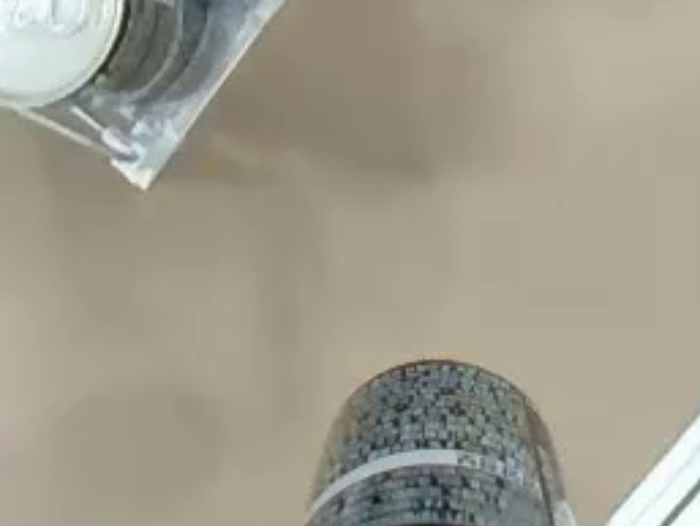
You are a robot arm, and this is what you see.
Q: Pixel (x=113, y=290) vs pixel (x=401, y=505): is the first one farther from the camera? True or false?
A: true
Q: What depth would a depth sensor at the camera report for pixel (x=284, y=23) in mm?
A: Somewhere near 351 mm.
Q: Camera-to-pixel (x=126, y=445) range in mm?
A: I'd estimate 381 mm.
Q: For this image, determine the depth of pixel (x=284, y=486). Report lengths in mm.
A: Roughly 378 mm from the viewpoint.
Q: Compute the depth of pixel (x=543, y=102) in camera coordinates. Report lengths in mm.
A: Roughly 347 mm.
